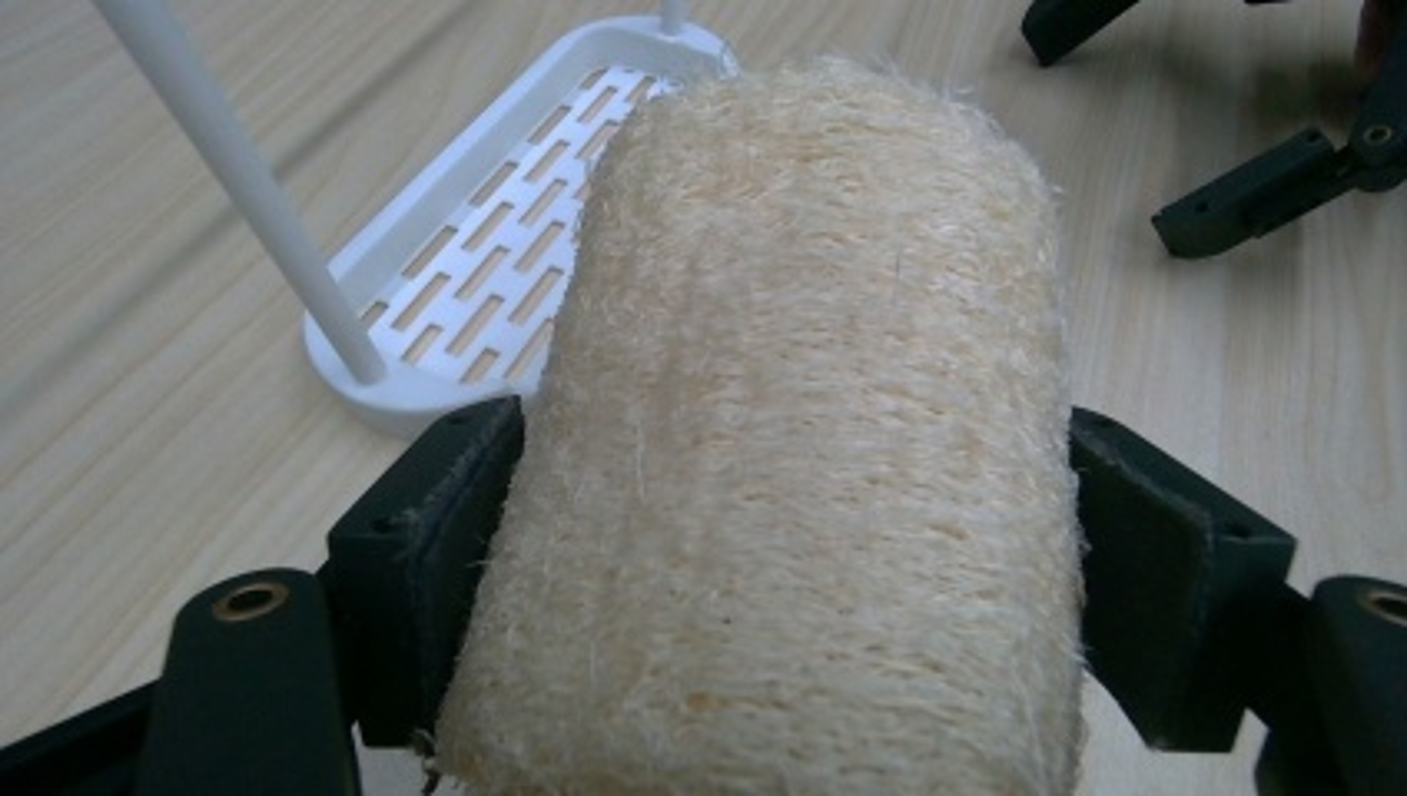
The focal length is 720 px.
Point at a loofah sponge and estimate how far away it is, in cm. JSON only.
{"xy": [814, 432], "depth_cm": 6.0}
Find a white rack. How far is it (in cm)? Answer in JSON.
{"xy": [482, 250], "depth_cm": 20.6}
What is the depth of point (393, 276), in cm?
20.1
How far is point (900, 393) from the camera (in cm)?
6.2
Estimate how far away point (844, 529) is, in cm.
5.6
